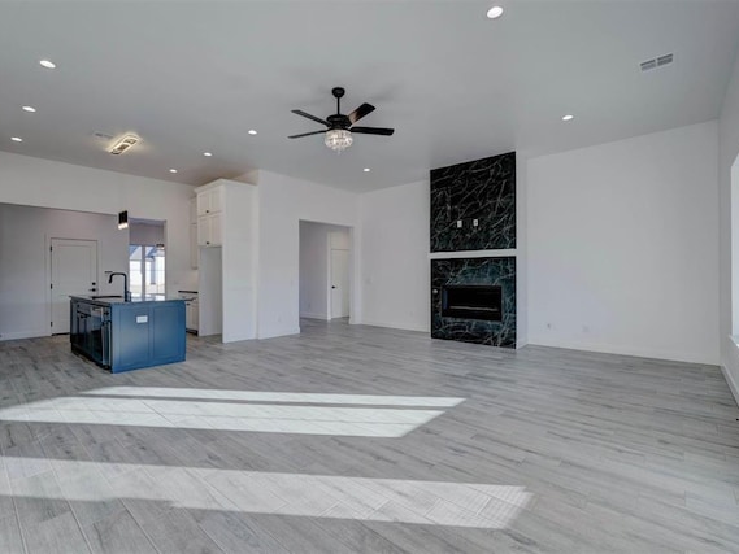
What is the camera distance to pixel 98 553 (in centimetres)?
163

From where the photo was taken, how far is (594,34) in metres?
3.28

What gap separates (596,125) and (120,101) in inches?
247

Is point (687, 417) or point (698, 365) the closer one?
point (687, 417)

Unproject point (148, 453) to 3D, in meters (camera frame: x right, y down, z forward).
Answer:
(-1.61, 1.28, 2.58)

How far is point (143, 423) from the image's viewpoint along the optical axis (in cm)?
310

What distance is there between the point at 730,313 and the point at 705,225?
1.62m

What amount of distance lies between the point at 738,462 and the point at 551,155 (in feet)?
17.4

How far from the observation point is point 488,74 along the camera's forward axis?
12.7 feet

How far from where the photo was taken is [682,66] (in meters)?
3.85

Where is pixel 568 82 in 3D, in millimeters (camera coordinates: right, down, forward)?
(2139, -2111, 4088)

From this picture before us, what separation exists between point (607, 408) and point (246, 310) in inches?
235

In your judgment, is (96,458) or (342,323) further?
(342,323)

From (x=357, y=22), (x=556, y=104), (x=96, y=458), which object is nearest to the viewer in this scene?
(x=96, y=458)

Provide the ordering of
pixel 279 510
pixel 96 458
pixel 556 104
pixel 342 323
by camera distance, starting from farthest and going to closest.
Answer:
pixel 342 323, pixel 556 104, pixel 96 458, pixel 279 510

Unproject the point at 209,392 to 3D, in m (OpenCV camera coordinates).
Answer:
(-1.78, 1.28, 3.96)

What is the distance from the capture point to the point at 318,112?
4.63m

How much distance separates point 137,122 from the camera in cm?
487

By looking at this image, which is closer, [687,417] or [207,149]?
[687,417]

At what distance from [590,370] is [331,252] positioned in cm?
730

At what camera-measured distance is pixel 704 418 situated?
342 cm

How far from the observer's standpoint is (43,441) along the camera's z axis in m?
2.72

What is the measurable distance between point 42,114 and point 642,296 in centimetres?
884
